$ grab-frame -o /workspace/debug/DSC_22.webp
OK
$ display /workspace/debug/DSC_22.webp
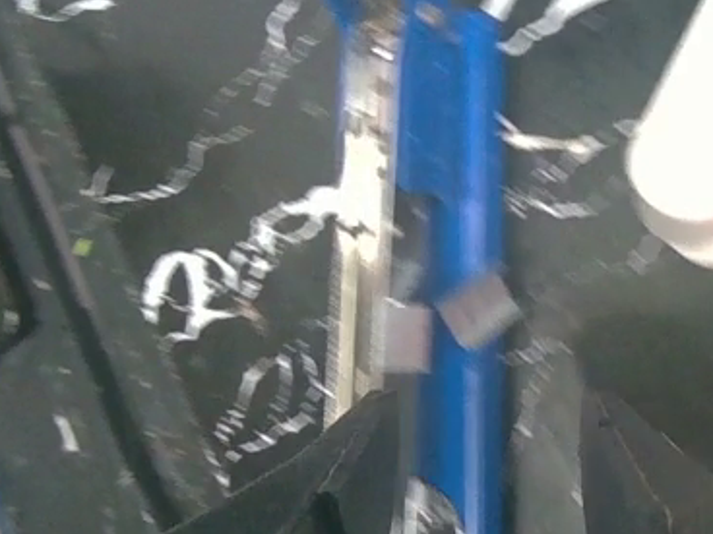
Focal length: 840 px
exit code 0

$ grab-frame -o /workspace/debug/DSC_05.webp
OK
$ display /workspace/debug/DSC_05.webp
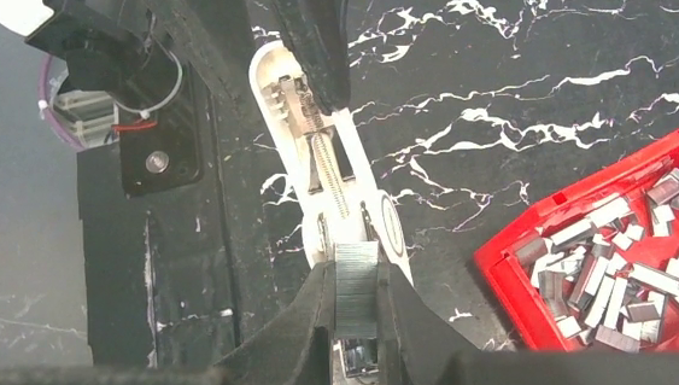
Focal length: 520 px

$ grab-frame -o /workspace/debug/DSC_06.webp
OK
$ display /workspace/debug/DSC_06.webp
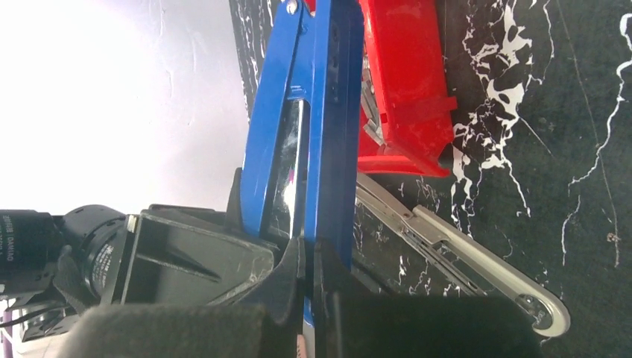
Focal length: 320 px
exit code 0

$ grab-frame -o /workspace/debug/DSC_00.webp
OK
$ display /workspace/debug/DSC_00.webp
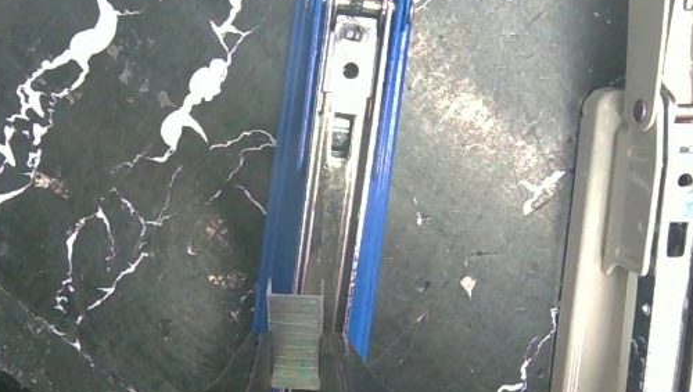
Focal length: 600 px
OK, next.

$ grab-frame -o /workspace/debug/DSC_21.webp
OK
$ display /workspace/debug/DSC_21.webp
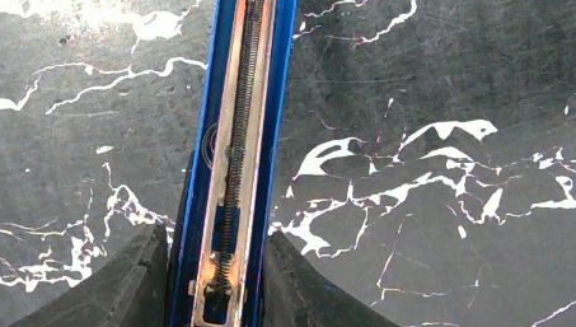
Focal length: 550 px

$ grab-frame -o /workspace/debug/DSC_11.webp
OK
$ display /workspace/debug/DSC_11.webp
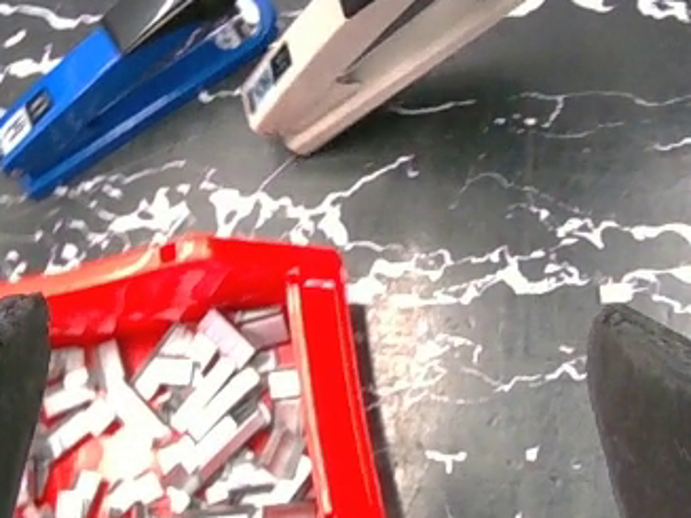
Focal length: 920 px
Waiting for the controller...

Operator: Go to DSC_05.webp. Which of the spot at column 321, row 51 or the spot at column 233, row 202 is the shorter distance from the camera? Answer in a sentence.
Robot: The spot at column 321, row 51 is nearer the lens.
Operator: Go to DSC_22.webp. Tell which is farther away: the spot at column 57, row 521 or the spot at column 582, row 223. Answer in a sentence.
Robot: The spot at column 57, row 521 lies farther out.
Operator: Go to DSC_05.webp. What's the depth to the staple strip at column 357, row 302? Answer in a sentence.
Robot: The camera is 14.4 centimeters from the staple strip at column 357, row 302.
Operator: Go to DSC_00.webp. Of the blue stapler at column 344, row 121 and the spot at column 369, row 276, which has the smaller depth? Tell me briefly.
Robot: The blue stapler at column 344, row 121.
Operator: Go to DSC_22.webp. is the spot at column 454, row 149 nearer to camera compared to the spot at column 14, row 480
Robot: Yes.
